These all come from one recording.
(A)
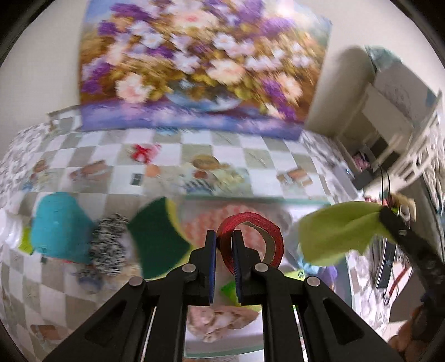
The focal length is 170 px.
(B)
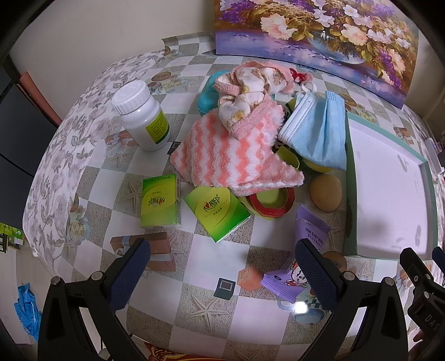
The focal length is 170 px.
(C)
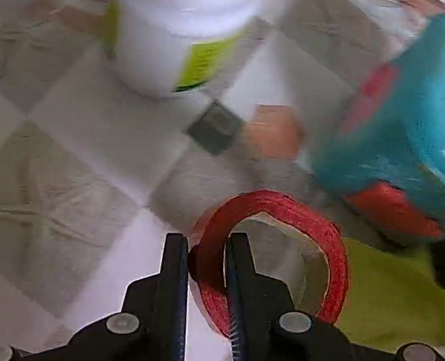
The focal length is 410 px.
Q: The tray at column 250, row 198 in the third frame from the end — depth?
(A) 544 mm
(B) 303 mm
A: B
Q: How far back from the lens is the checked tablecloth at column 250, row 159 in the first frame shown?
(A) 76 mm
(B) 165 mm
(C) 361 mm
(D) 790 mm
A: C
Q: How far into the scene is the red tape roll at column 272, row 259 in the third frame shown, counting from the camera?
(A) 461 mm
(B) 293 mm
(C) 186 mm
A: C
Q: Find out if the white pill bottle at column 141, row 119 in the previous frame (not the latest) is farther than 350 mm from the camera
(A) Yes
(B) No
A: B
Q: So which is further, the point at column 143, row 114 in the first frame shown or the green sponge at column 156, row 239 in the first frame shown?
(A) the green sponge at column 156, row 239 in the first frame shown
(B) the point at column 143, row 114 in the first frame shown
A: B
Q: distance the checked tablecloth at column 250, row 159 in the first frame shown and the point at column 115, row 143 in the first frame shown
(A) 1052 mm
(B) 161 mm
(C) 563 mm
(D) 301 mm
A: D
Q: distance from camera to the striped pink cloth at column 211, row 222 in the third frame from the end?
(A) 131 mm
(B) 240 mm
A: B
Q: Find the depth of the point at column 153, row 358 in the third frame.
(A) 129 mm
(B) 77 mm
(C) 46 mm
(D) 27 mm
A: B
